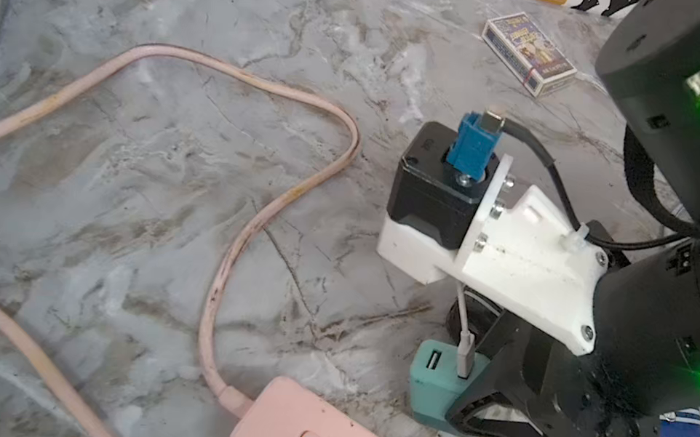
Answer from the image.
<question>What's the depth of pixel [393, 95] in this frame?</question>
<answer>43.5 centimeters.</answer>
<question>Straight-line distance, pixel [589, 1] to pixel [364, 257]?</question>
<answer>51.3 centimeters.</answer>
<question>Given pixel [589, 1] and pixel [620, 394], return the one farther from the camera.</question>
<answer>Pixel [589, 1].</answer>
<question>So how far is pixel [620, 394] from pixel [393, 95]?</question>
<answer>31.8 centimeters.</answer>
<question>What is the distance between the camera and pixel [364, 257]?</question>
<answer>33.9 centimeters.</answer>
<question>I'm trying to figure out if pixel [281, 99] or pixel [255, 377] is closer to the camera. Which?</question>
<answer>Pixel [255, 377].</answer>
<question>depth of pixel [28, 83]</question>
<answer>36.6 centimeters.</answer>
